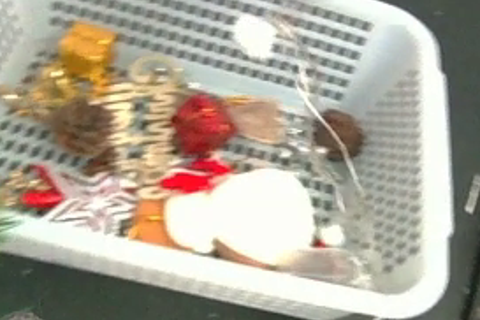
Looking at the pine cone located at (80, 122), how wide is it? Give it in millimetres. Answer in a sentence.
To grasp the pine cone located at (80, 122), the gripper must open about 41 mm.
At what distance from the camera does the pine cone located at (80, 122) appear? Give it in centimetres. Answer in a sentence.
From the lens, the pine cone located at (80, 122) is about 48.0 cm away.
